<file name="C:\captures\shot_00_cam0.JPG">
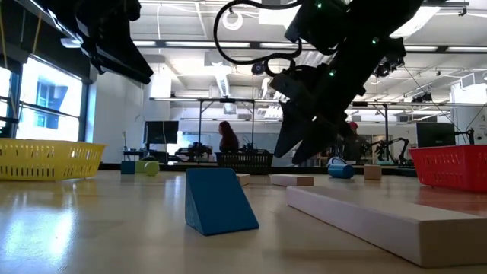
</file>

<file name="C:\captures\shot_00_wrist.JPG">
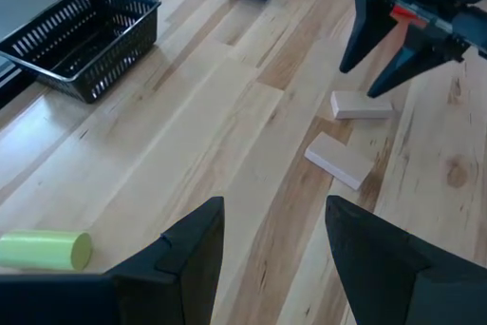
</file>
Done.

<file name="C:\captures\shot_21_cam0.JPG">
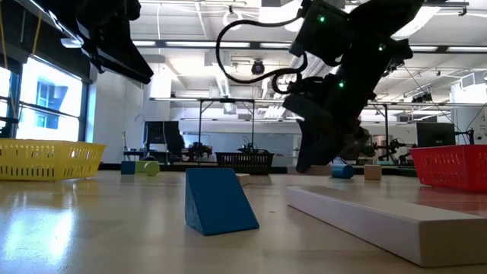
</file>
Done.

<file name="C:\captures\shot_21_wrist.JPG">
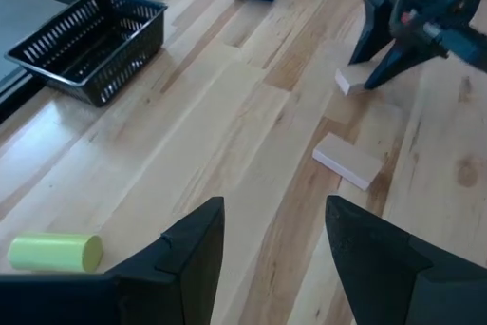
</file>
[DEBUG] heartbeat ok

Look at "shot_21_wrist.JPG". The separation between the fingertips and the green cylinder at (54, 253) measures 22 centimetres.
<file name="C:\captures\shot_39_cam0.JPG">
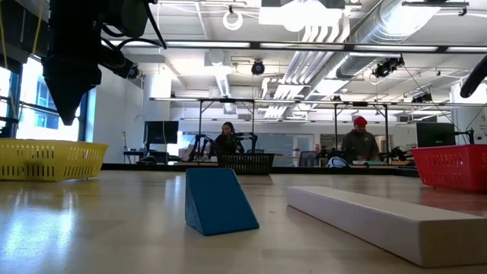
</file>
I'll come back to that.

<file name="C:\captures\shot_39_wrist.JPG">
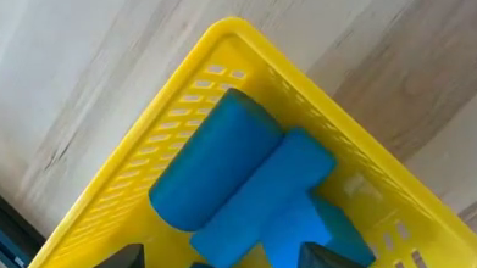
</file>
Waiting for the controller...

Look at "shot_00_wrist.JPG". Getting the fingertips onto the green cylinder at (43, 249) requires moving 17 centimetres left, 9 centimetres down and 10 centimetres forward.
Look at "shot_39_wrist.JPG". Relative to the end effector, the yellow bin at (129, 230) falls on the left.
